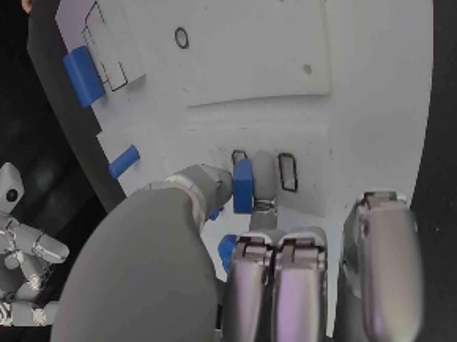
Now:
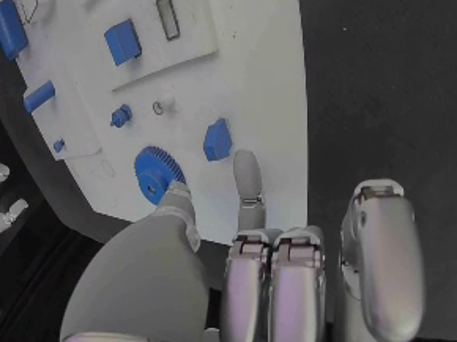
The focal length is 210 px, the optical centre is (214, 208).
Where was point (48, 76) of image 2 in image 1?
[131, 141]
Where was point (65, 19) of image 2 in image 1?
[156, 99]
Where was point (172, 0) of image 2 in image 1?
[296, 163]
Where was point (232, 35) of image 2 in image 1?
[343, 207]
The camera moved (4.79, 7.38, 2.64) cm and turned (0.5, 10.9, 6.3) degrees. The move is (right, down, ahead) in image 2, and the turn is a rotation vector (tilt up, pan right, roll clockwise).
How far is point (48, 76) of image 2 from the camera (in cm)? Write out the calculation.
Match in image 1: (131, 141)
Lens distortion: too large to triangulate
Depth ≈ 18.1 cm
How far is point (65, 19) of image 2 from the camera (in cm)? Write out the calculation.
Match in image 1: (156, 99)
Lens distortion: too large to triangulate
Depth ≈ 14.1 cm
